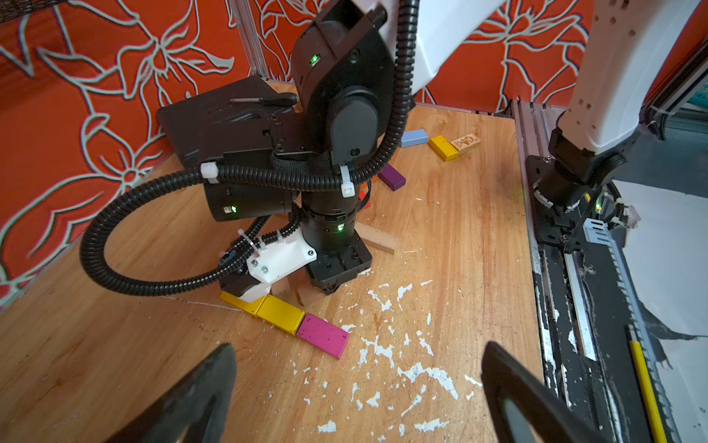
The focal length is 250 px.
- In the left-right direction, how far is the purple block @ x=318, y=333 from the fingers? Use a full sentence.
- Measured sideways from the fingers, the position of the purple block @ x=318, y=333 is 50 mm left.
- How far ahead, along the approach direction, is the purple block @ x=318, y=333 from the gripper fingers? Use a full sentence.
- Ignoring sideways offset, the purple block @ x=318, y=333 is ahead of the fingertips along the gripper's pointing direction by 153 mm.
